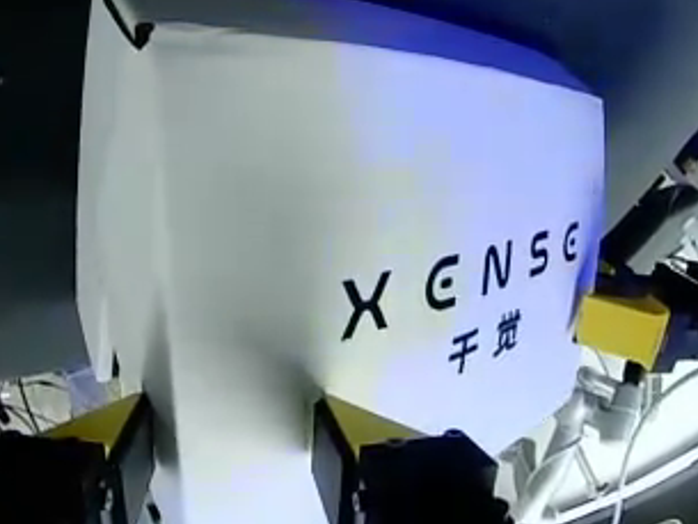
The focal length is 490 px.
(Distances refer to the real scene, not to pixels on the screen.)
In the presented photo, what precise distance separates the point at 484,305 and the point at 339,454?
0.074 meters

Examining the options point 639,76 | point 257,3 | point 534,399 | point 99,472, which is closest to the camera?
point 99,472

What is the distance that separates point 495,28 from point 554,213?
77 mm

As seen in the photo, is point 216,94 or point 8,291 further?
point 8,291

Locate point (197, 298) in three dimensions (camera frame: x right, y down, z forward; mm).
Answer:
(-28, 7, 87)

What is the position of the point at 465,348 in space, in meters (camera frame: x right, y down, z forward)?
(0.037, 0.027, 0.145)

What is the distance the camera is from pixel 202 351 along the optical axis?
0.295 feet

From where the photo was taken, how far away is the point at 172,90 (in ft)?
0.246

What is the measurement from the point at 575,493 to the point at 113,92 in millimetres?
2215

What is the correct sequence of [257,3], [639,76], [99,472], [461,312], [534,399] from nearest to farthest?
[99,472]
[257,3]
[461,312]
[534,399]
[639,76]

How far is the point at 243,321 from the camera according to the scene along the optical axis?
0.094 m

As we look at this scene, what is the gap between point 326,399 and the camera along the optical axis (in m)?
0.109

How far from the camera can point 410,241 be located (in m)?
0.118

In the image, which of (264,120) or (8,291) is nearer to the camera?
(264,120)

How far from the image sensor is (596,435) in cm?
129.0

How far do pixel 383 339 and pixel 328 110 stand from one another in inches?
2.26

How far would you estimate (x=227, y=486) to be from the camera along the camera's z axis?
0.337 feet

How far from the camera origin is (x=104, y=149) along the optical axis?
9.8 centimetres

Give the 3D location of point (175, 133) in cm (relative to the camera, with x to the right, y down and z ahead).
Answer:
(-2.9, -2.2, 7.7)

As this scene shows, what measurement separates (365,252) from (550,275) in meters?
0.096

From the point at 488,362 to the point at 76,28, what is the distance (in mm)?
159

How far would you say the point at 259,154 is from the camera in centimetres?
8.8

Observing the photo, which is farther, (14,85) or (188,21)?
(14,85)
